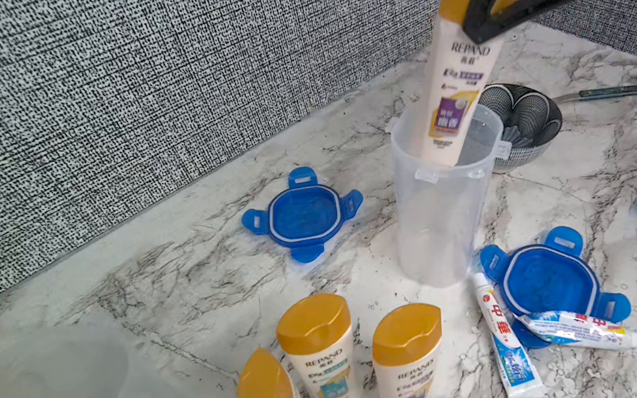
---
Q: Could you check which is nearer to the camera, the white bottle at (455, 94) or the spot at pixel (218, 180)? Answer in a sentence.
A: The white bottle at (455, 94) is the nearer one.
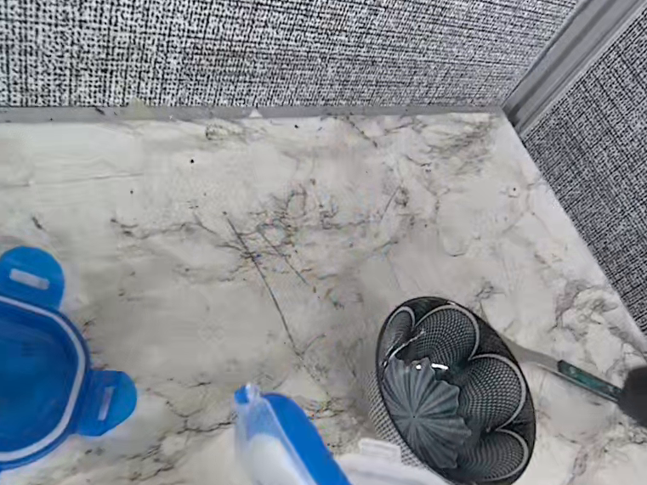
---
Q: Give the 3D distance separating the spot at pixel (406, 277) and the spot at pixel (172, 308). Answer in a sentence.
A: That's roughly 185 millimeters.
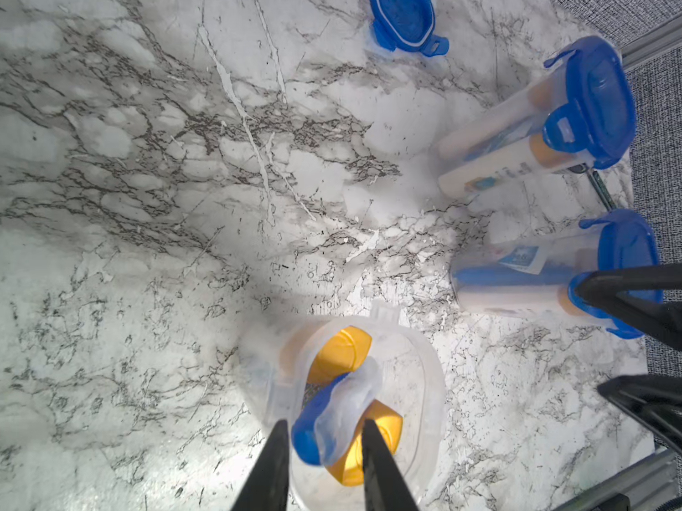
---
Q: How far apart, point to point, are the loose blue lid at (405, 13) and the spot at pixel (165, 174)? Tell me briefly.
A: About 298 millimeters.
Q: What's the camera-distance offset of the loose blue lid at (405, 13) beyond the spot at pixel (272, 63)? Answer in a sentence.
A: Depth difference is 80 millimeters.
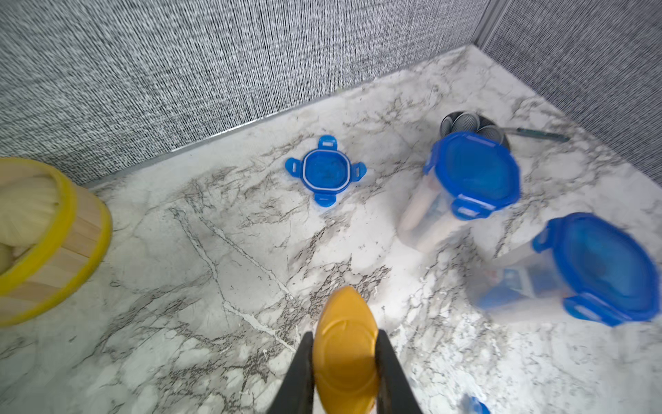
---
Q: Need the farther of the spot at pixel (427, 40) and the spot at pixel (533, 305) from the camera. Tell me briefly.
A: Looks like the spot at pixel (427, 40).
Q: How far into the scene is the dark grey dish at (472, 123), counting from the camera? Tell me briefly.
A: Roughly 386 millimeters from the viewpoint.
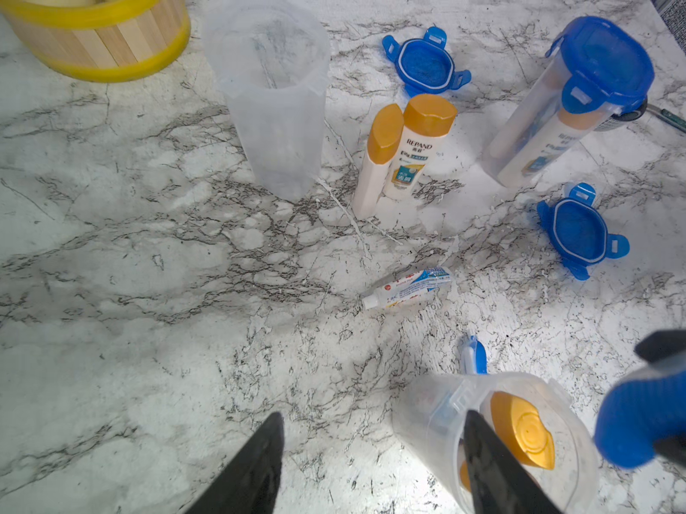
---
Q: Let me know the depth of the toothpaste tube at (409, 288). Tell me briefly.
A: Roughly 281 millimeters from the viewpoint.
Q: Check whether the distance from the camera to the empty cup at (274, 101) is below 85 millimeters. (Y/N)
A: N
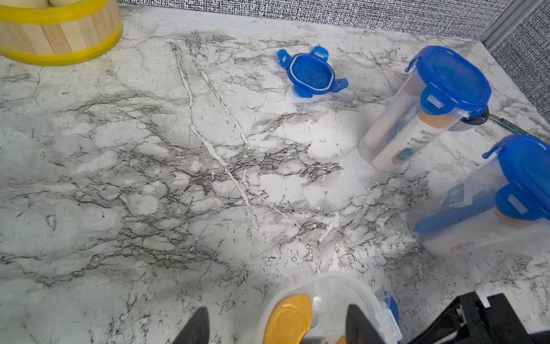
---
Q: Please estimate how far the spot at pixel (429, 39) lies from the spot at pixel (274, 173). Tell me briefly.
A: Best guess: 531 millimeters.
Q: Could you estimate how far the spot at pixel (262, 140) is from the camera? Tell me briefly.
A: Estimated at 344 millimeters.
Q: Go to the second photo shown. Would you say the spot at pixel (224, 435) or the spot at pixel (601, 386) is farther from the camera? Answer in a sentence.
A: The spot at pixel (601, 386) is deeper.
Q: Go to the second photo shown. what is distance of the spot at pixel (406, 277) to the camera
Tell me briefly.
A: 430 millimeters or so.
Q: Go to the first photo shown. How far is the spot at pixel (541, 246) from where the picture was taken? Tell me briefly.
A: Somewhere near 337 millimeters.
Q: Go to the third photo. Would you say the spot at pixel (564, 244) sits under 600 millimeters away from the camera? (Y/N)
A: Y
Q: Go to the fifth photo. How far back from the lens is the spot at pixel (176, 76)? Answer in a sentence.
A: I'd estimate 330 millimeters.
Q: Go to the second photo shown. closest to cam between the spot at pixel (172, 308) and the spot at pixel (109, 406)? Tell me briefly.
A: The spot at pixel (109, 406).
